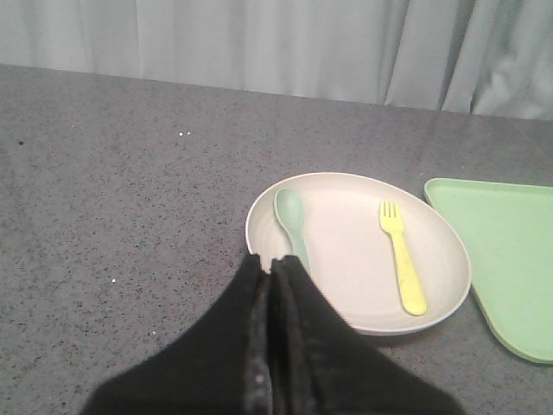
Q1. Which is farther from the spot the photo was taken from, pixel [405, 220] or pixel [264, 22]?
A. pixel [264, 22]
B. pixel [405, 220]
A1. A

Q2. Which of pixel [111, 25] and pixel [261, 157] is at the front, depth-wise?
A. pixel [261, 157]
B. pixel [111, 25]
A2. A

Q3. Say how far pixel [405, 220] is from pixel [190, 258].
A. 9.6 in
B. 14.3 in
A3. A

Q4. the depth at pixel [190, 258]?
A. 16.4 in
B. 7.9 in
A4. A

